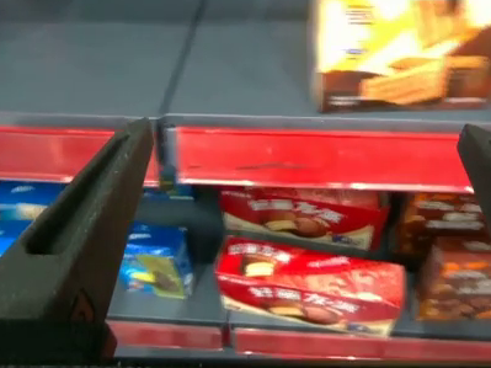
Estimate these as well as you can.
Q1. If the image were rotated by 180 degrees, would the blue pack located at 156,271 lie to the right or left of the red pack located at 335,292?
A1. right

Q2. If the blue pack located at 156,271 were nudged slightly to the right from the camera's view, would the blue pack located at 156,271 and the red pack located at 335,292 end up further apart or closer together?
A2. closer together

